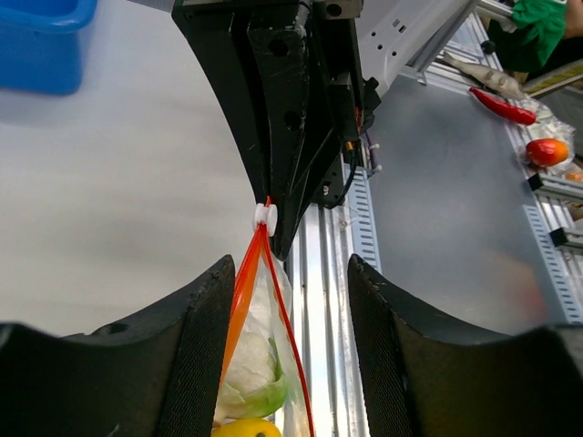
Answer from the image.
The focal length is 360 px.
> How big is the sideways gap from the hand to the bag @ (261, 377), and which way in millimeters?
left 26
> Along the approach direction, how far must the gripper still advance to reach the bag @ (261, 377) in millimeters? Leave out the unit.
7
